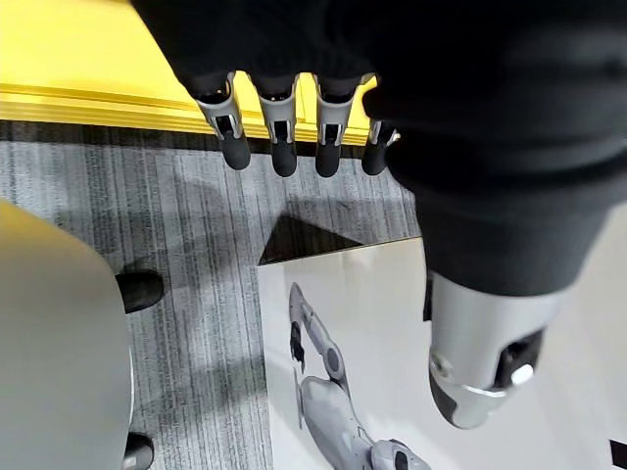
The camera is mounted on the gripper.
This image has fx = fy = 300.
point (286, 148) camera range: 157 mm
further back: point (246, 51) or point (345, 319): point (345, 319)
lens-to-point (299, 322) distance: 432 mm
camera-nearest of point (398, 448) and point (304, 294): point (398, 448)
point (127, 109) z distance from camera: 380 mm
